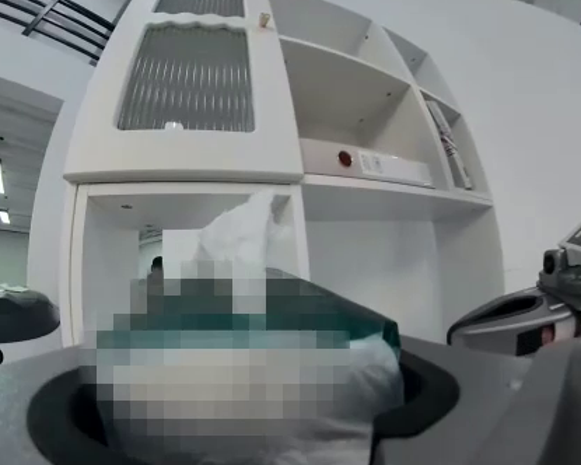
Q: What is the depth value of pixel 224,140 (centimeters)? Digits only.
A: 23.4
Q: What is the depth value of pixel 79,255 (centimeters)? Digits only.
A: 16.0
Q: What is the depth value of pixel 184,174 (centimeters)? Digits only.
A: 21.6
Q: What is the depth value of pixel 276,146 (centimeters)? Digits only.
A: 26.0
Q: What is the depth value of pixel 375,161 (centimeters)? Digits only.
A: 34.9
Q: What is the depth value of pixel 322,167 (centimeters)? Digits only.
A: 30.1
